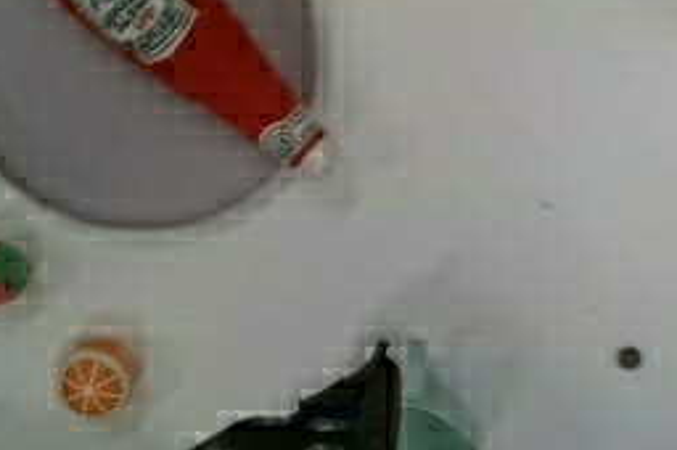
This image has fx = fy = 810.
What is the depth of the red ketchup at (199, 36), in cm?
47.6
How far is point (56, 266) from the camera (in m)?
0.534
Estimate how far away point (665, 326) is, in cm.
54.1
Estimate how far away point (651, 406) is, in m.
0.534
